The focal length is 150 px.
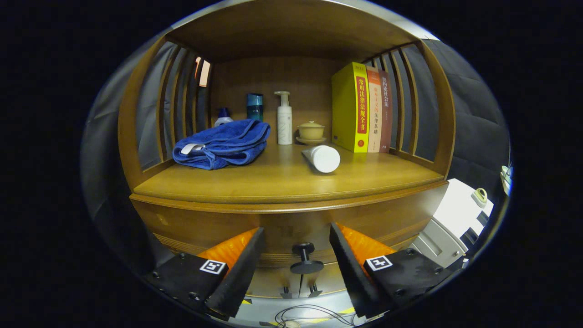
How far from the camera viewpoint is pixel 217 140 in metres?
0.232

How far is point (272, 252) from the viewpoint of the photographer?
150 mm

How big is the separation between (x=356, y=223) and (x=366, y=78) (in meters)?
0.365

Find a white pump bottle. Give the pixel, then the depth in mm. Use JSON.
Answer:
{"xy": [284, 118], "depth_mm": 415}

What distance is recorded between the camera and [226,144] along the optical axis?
0.227 metres

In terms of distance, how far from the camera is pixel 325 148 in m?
0.193

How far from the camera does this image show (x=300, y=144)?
17.53 inches

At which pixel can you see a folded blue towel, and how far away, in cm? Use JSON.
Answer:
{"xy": [223, 143], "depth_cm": 22.8}

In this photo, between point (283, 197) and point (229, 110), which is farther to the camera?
point (229, 110)

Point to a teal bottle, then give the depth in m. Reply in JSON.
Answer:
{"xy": [254, 106], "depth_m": 0.386}

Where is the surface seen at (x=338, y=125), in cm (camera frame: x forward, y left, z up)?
(41.5, -12.8, 15.3)

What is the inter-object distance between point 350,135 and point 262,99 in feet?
0.913

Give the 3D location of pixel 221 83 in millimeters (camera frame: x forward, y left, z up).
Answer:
(371, 250, 334)

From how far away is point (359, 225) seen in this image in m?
0.150

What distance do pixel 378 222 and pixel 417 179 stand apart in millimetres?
100

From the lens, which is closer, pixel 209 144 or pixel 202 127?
pixel 209 144

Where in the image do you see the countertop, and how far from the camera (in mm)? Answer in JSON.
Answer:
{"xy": [282, 180], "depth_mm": 182}

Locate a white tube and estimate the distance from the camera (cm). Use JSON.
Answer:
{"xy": [322, 158], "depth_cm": 19.4}

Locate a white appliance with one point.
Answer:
[460,218]

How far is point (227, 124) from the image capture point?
27.2 centimetres

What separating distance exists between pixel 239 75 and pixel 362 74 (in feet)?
1.228

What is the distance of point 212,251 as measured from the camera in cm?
8.6

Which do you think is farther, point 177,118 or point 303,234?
point 177,118
